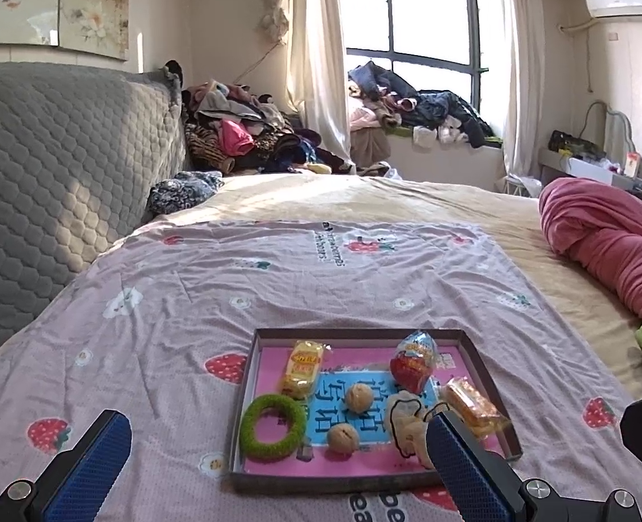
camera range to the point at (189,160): 1651 millimetres
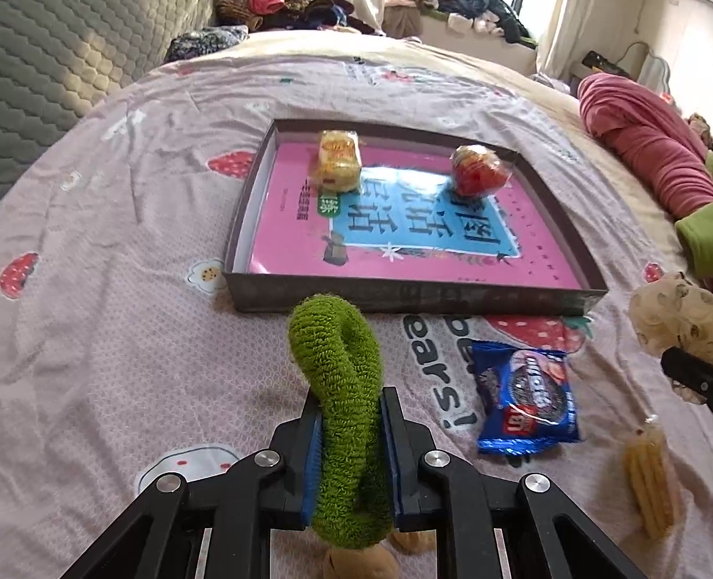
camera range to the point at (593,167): 463 millimetres
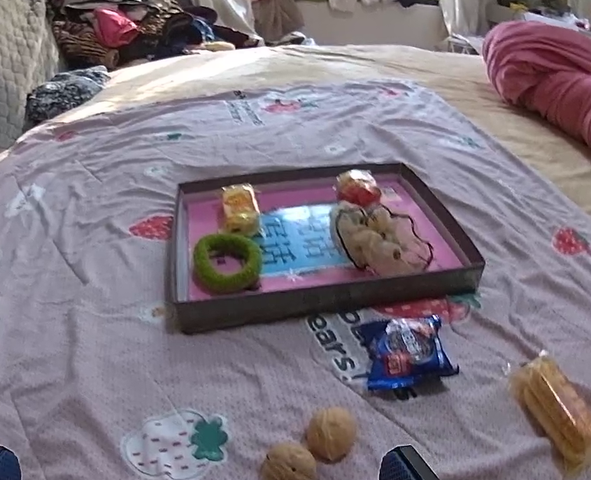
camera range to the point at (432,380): 319 millimetres
